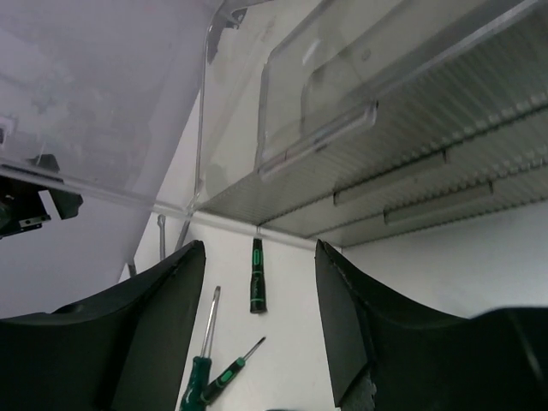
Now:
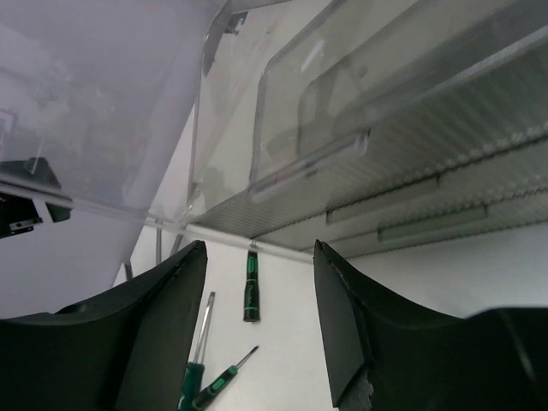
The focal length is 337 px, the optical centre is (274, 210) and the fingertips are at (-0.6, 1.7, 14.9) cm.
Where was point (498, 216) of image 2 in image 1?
[503, 193]
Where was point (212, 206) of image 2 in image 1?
[221, 191]
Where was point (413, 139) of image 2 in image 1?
[420, 112]
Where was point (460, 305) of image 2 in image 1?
[461, 296]
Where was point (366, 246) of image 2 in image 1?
[373, 230]
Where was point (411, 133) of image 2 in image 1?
[417, 104]
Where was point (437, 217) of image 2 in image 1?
[443, 197]
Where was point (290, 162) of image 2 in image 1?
[299, 139]
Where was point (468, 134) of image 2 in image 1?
[474, 104]
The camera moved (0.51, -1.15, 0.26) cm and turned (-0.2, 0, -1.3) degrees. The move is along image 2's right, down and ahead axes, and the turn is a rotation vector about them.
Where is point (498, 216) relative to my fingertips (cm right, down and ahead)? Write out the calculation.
Match in image 1: (503, 193)
Lens distortion: small
Corrected for the turn = (503, 193) rotated by (0.2, 0, 1.3) degrees = (503, 197)
Disparity in y = 197 - 216 = -19 px
Pixels from centre = 197 - 210 = -13 px
Depth = (focal length * move down - pixels from centre * move ahead) / disparity = (337 * (-1.15) - (-13) * 0.26) / (-19) = (-387.55 - (-3.38)) / (-19) = -384.17 / (-19) = 20.2 cm
Right of the camera ≈ 13.6 cm
Down from the camera ≈ 0.3 cm
Offset = (right, down, depth) - fingertips = (13.6, 0.3, 20.2) - (-0.6, 1.7, 14.9) = (14.2, -1.4, 5.3) cm
Between the fingers? no
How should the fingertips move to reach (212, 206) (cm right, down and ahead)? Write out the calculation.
Match in image 1: (221, 191)
Lens distortion: small
Corrected for the turn = (221, 191) rotated by (0.2, 0, 1.3) degrees = (221, 189)
Disparity in y = 189 - 206 = -17 px
Pixels from centre = 189 - 210 = -21 px
Depth = (focal length * move down - pixels from centre * move ahead) / disparity = (337 * (-1.15) - (-21) * 0.26) / (-17) = (-387.55 - (-5.46)) / (-17) = -382.09 / (-17) = 22.5 cm
Right of the camera = (x - centre x) * depth / focal length = (212 - 274) * 22.5 / 337 = -4.1 cm
Down from the camera = (y - centre y) * depth / focal length = (206 - 210) * 22.5 / 337 = -0.3 cm
Offset = (right, down, depth) - fingertips = (-4.1, -0.3, 22.5) - (-0.6, 1.7, 14.9) = (-3.5, -2.0, 7.6) cm
Between the fingers? no
